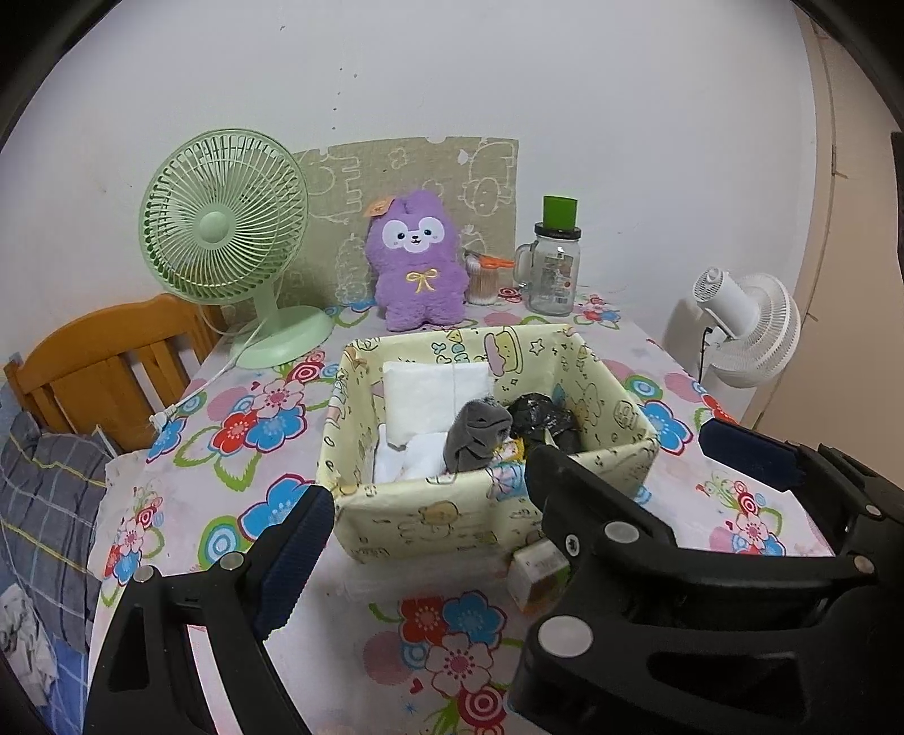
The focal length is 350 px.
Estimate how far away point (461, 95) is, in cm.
41.0
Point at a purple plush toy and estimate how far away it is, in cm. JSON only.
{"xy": [418, 266], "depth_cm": 46.6}
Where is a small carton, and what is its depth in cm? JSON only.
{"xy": [537, 574], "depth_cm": 16.9}
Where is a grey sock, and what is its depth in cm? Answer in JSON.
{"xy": [478, 433], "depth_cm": 22.9}
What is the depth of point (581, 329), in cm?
50.2
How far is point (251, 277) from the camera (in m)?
0.34
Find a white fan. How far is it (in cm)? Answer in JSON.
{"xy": [746, 328], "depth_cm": 55.7}
